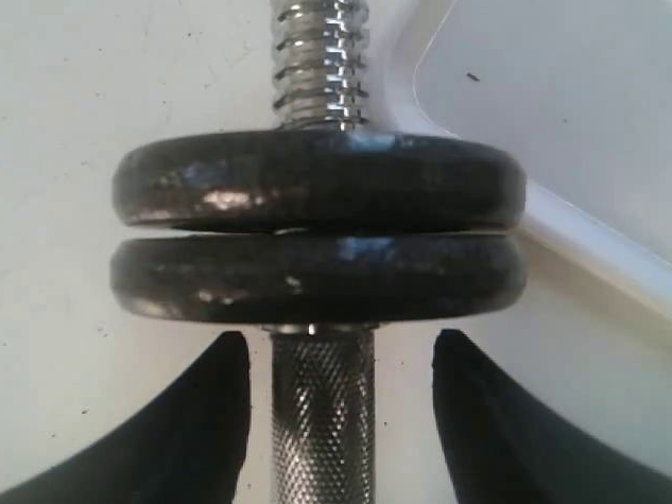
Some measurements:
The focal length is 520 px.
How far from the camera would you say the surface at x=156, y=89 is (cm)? It's about 16.8 centimetres away.
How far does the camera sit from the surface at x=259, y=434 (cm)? About 16.7 centimetres.
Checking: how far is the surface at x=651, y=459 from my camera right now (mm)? Close to 188 millimetres.
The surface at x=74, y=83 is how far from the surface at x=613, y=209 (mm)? ~186 millimetres
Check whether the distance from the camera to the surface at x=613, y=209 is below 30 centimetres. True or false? True.
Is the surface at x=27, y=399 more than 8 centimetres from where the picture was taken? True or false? True.
